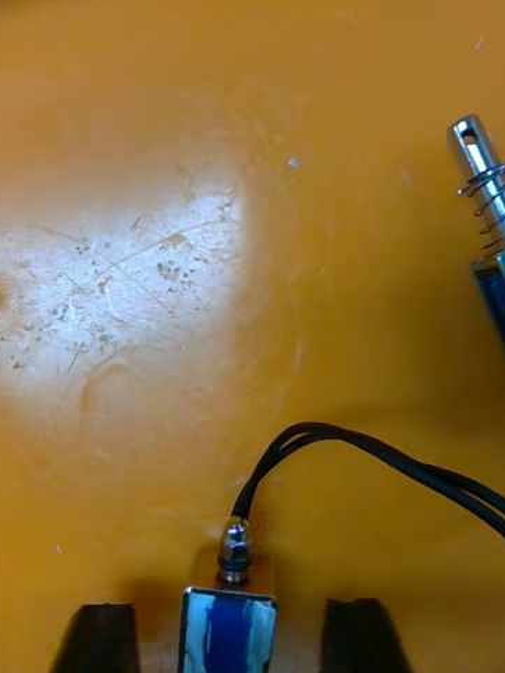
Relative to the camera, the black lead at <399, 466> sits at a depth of 10.0 centimetres.
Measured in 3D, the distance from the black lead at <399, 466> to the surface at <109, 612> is 5.8 centimetres.
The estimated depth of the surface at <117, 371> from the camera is 10.5 centimetres.
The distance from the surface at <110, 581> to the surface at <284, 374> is 5.5 centimetres.
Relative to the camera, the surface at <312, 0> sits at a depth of 9.9 centimetres.
